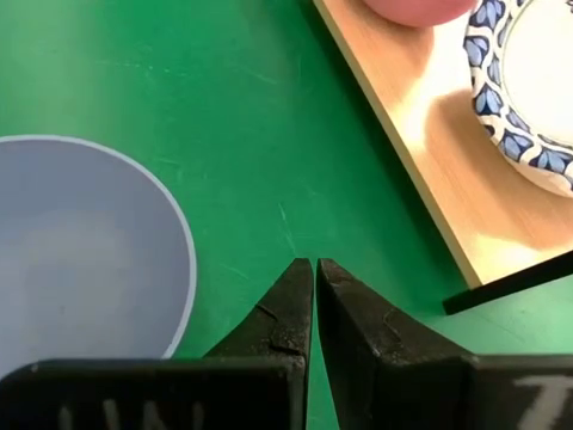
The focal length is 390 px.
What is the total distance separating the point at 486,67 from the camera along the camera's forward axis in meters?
0.28

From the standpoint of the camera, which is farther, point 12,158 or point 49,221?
point 49,221

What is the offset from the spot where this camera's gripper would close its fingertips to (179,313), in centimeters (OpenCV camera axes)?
(-5.9, 2.7, 6.8)

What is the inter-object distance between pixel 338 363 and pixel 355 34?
13.01 inches

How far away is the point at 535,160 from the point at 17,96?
1.218 feet

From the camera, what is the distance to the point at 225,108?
32.6cm

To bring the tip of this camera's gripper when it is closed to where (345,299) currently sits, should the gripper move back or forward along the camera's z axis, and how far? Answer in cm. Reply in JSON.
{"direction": "back", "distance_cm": 3.0}

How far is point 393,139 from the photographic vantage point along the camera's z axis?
308mm

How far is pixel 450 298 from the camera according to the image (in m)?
0.28

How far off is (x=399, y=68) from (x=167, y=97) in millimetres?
200

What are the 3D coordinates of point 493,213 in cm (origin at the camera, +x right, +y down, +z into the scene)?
(15.4, -0.1, 28.7)

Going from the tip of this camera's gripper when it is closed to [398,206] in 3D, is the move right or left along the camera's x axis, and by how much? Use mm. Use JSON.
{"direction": "right", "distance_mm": 83}

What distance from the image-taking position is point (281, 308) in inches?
2.93

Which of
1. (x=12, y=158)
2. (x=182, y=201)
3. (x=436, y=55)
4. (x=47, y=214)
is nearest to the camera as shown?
(x=12, y=158)

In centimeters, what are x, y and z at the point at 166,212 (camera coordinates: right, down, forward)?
(-6.4, -0.2, 20.6)

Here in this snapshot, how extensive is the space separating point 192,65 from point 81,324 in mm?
229

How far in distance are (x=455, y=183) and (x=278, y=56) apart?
0.20 meters

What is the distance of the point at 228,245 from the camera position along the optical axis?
272mm

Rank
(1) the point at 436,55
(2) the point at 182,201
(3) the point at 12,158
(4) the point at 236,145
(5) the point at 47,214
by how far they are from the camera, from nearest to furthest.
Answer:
(3) the point at 12,158
(5) the point at 47,214
(2) the point at 182,201
(4) the point at 236,145
(1) the point at 436,55

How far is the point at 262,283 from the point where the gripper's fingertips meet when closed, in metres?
0.16

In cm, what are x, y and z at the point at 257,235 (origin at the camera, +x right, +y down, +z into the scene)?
(-2.1, 1.5, 28.0)

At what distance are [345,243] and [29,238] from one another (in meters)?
0.21

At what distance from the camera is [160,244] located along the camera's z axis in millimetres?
217

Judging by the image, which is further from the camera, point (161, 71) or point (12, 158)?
point (161, 71)

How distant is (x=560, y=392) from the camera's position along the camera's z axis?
3.5cm

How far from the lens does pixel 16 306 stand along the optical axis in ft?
0.72

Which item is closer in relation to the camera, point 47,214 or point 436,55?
point 47,214
